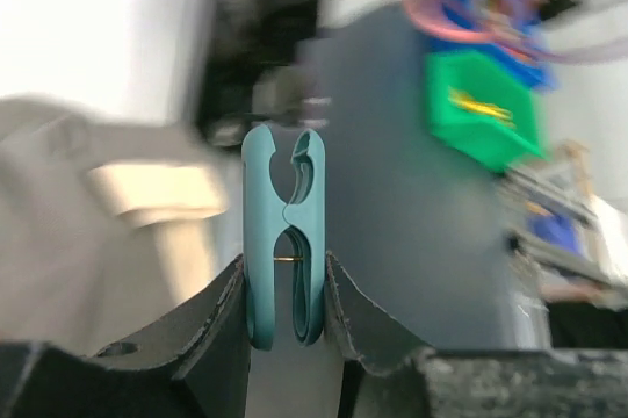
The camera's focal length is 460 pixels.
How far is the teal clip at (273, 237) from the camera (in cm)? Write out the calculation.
Physical size ≈ 2.2 cm
Edge pixels: (244, 237), (324, 237)
Size in the image = 324 − 244 = 80 px
Distance = focal length × physical size ÷ size in the image = 460 × 2.2 ÷ 80 = 12.7 cm
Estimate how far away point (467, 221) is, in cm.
63.1
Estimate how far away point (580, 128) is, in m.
2.146
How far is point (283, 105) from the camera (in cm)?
48.4
